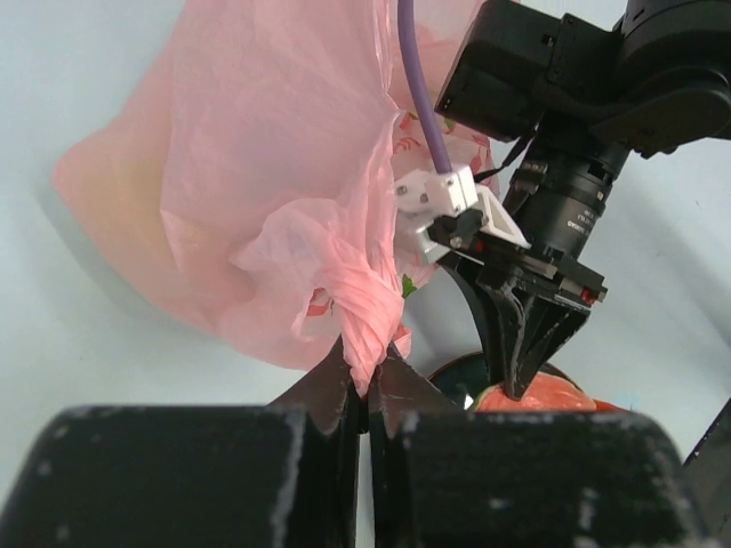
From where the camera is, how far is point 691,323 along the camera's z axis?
0.473m

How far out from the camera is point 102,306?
31.7 centimetres

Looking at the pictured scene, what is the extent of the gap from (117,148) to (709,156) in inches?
25.64

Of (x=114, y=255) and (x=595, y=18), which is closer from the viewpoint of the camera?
(x=114, y=255)

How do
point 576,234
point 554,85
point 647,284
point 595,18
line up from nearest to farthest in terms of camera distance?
point 554,85, point 576,234, point 647,284, point 595,18

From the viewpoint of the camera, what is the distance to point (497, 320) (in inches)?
11.38

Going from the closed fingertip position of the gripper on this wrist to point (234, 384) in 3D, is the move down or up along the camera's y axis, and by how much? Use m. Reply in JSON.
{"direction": "down", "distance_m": 0.066}

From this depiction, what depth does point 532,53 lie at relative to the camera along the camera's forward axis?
0.227 metres

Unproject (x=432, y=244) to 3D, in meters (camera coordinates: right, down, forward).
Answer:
(0.033, -0.013, 0.224)

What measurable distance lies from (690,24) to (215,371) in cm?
33.1

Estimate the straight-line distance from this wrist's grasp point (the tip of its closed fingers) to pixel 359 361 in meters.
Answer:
0.044

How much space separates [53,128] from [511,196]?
0.336 m

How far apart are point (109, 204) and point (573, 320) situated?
0.336 meters

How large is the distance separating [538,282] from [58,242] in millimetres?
325

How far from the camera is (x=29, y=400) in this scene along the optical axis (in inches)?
11.45

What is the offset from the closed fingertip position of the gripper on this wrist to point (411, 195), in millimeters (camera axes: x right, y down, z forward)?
(24, -55, 69)

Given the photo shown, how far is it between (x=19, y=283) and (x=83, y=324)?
0.050 m

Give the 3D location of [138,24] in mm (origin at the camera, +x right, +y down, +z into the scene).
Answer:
(-190, -206, 375)

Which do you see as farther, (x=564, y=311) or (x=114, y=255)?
(x=114, y=255)

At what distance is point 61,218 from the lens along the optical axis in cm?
32.3

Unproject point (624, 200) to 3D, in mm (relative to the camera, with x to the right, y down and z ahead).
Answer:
(285, -78, 489)

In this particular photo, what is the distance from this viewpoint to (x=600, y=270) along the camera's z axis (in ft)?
1.494

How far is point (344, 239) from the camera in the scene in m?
0.122

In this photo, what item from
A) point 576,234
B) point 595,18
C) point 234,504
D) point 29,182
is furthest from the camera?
point 595,18

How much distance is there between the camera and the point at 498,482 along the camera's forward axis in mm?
31

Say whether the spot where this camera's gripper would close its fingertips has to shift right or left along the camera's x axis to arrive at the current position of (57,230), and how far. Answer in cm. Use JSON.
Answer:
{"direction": "left", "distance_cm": 21.9}

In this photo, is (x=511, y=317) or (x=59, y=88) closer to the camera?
(x=511, y=317)
